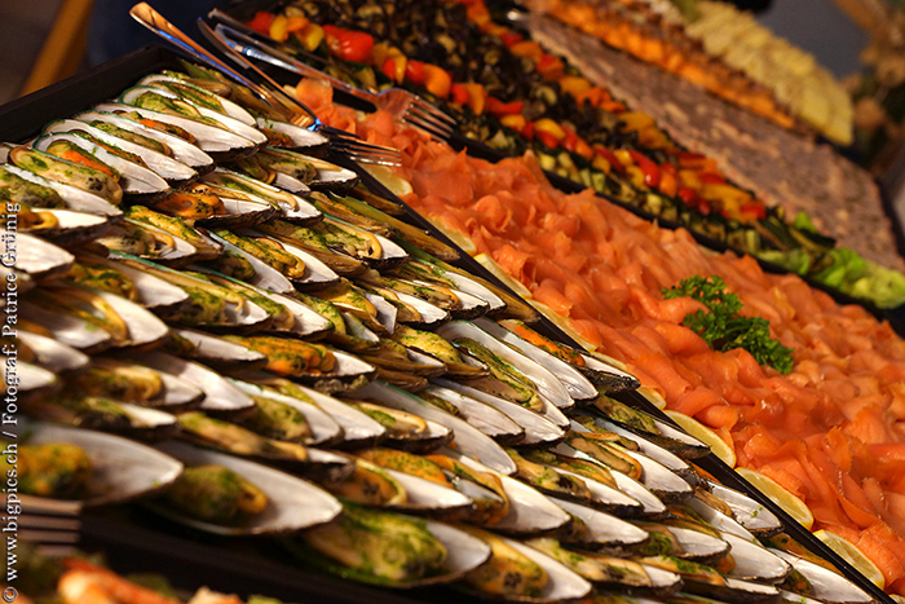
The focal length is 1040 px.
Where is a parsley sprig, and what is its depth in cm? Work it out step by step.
Pixel: (729, 322)
Opposite edges: (678, 285), (791, 367)
Apparent size = √((791 − 678)² + (367 − 285)²) = 140 px
Actual size ≈ 9.3 cm
Depth = focal length × actual size ÷ apparent size = 1040 × 9.3 ÷ 140 = 69.1 cm
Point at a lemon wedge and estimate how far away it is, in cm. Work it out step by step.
Pixel: (780, 497)
Opposite edges: (738, 468), (813, 523)
Apparent size = √((813 − 738)² + (523 − 468)²) = 93 px
Actual size ≈ 5.1 cm
Depth = focal length × actual size ÷ apparent size = 1040 × 5.1 ÷ 93 = 57.0 cm
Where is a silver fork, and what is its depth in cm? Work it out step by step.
Pixel: (380, 100)
Opposite edges: (215, 30), (450, 128)
Apparent size = √((450 − 215)² + (128 − 30)²) = 255 px
Actual size ≈ 18.6 cm
Depth = focal length × actual size ÷ apparent size = 1040 × 18.6 ÷ 255 = 75.9 cm
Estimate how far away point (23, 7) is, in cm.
93.3
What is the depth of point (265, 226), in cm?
50.2
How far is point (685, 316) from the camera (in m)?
0.678
